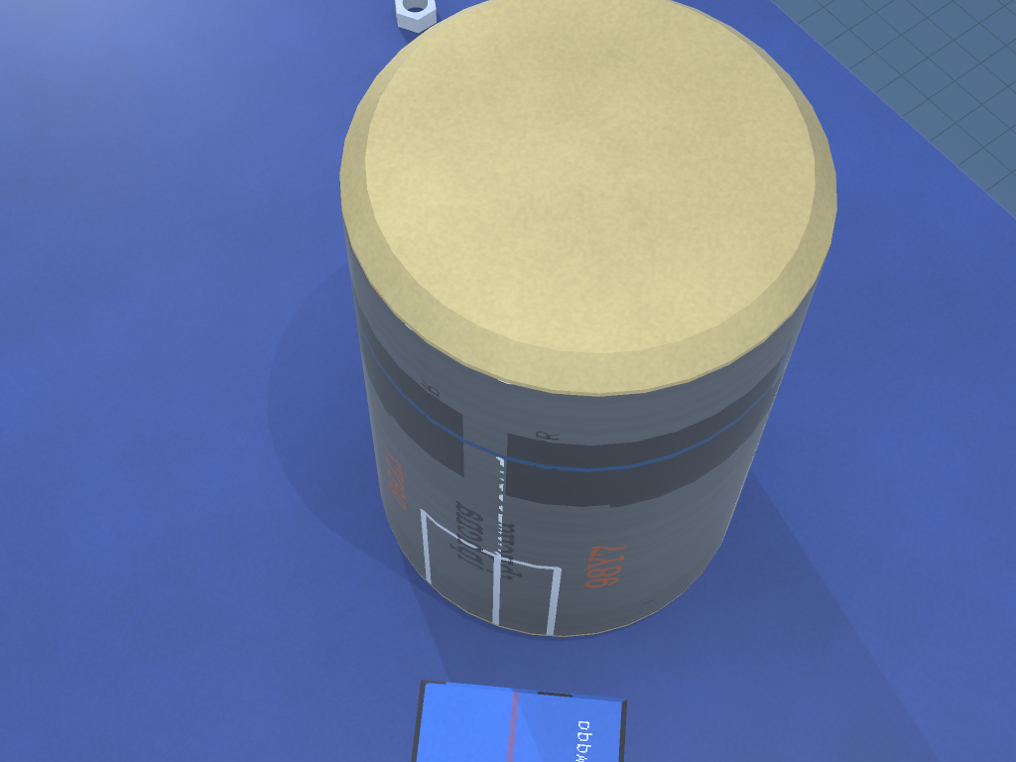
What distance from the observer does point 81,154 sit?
36.0cm

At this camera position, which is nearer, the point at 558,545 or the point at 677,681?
the point at 558,545

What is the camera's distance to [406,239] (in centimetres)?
21.8

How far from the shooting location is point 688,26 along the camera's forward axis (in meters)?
0.238

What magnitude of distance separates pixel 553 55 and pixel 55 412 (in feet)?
0.492

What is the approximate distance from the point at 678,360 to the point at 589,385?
13 millimetres

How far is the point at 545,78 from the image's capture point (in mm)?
232

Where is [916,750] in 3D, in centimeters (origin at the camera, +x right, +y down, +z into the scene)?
(7.9, 7.1, 29.6)

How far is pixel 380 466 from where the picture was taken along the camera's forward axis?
11.37 inches

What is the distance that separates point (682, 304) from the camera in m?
0.214

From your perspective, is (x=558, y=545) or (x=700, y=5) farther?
(x=700, y=5)

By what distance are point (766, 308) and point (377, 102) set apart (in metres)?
0.066

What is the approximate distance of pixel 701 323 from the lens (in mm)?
212

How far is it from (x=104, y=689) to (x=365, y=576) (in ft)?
0.180

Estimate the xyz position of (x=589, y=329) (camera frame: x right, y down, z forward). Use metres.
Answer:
(0.011, -0.007, 0.212)

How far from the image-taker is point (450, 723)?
21.7 cm

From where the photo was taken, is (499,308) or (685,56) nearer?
(499,308)
